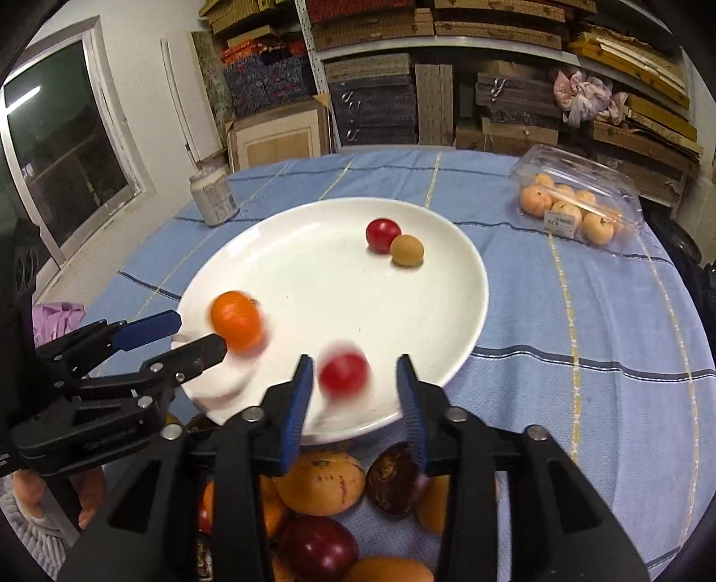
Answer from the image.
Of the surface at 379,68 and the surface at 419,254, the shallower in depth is the surface at 419,254.
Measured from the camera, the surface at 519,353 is 16.8 centimetres away.
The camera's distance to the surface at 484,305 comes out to 16.0 centimetres.
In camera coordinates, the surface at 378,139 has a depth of 115.3 centimetres.
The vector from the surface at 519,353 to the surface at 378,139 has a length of 125.4 centimetres.
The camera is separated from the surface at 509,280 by 21.8 centimetres.
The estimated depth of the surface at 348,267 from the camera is 25.6 centimetres.
